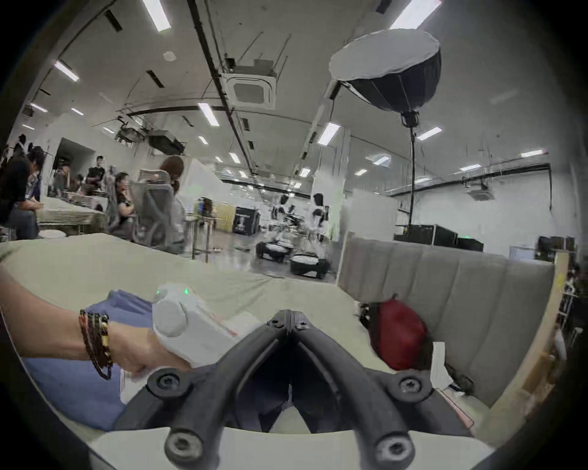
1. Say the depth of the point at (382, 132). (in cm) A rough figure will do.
About 529 centimetres
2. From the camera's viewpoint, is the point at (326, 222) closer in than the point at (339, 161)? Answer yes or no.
Yes
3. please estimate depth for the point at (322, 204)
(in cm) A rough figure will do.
About 323 centimetres
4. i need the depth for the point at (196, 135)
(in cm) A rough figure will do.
About 601 centimetres
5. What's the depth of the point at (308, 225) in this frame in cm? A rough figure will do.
About 310 centimetres
